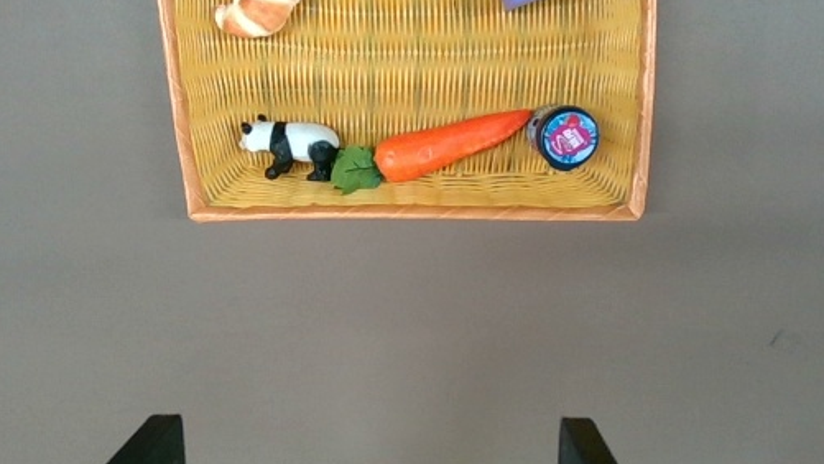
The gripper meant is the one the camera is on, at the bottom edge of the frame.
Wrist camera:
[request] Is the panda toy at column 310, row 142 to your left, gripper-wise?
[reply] yes
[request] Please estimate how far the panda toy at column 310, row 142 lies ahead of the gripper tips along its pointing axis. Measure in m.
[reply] That'd be 0.412 meters.
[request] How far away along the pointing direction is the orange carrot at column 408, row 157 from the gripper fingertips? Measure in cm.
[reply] About 40.7 centimeters.
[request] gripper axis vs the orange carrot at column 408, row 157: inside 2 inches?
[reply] no
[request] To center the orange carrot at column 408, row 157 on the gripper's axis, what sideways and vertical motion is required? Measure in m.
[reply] You'd move 0.007 meters right and 0.077 meters up.
